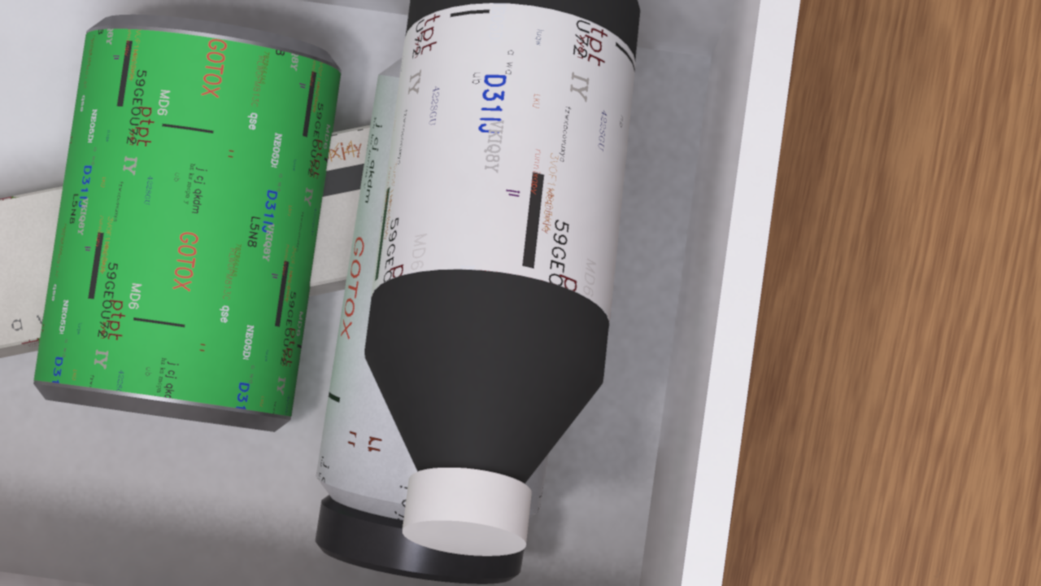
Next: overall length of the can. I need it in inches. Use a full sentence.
The maximum extent of the can is roughly 4.3 inches.
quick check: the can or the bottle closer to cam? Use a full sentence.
Between the can and the bottle, the one more in the foreground is the bottle.
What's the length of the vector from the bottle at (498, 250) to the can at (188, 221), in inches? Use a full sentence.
The real-world distance between the bottle at (498, 250) and the can at (188, 221) is approximately 5.3 inches.
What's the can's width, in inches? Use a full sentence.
From the image, the width of the can is estimated at 2.9 inches.
